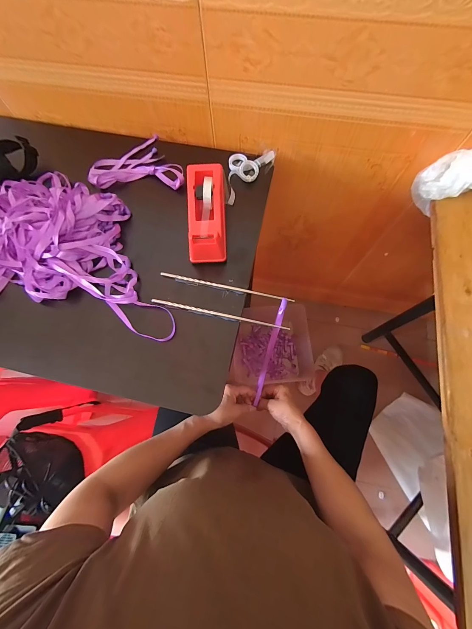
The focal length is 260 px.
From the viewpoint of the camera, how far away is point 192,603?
0.203 m

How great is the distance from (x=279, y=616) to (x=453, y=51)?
0.667m

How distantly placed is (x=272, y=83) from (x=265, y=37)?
61 millimetres

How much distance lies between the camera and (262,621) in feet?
0.644

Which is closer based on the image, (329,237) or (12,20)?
(12,20)

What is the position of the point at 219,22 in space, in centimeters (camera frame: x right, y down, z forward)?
(-2.3, -41.8, 37.5)

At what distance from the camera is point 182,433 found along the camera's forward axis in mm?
480

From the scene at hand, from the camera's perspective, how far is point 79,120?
1.908 ft

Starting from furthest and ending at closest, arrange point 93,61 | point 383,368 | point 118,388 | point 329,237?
point 383,368 > point 329,237 > point 93,61 > point 118,388

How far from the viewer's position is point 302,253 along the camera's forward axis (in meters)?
0.895

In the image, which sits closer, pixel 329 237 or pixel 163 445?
pixel 163 445

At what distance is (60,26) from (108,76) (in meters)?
0.084

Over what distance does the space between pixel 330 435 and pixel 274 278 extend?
0.643 metres

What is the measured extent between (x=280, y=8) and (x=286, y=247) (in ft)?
1.873

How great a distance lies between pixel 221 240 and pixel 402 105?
37.3 centimetres

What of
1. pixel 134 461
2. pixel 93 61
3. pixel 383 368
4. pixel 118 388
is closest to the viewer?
pixel 118 388

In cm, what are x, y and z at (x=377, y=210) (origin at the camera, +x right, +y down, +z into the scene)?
(34.3, -25.3, 63.5)

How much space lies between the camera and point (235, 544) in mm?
248

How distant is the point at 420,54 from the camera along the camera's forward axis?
1.206 ft

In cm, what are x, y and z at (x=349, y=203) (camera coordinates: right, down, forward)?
(27.6, -27.2, 63.9)

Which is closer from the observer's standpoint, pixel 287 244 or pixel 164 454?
pixel 164 454

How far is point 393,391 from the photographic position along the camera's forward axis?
109.9 cm

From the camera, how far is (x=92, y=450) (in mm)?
644
